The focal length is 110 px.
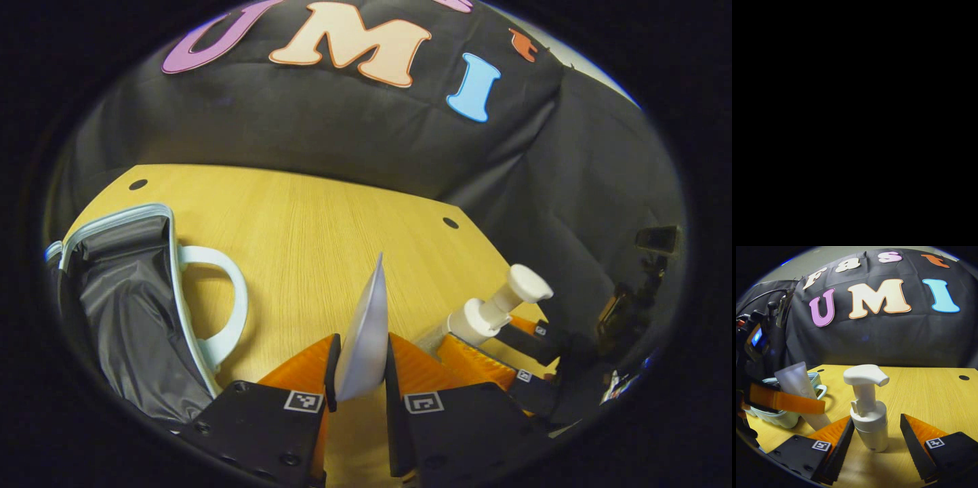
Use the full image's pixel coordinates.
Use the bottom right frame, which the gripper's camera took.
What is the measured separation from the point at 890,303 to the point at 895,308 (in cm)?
4.7

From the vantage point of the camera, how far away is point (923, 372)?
48.3 centimetres

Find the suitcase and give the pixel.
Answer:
[781,417]

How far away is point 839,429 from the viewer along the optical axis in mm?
103

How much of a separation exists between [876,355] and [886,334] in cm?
15.9

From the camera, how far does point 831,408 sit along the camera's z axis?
0.345m

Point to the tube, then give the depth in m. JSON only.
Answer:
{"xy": [795, 380], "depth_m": 0.134}

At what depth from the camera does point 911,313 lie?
472mm

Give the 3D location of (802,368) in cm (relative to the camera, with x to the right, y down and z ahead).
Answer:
(-7.9, 0.2, 14.0)

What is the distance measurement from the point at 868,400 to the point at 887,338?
1.837 feet

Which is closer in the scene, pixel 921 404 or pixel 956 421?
pixel 956 421

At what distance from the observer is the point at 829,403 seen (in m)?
0.375

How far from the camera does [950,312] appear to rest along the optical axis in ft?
1.139

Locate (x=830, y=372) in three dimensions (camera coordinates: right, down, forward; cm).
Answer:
(-18.1, 3.7, 72.7)

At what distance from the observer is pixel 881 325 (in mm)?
575

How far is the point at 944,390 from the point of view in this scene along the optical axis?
0.299 m

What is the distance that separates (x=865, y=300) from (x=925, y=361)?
0.565 meters

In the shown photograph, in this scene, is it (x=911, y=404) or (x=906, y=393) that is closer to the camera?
(x=911, y=404)

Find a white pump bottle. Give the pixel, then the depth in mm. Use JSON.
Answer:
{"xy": [869, 414], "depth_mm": 109}

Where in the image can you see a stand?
[756, 336]

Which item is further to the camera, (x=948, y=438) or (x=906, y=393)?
(x=906, y=393)
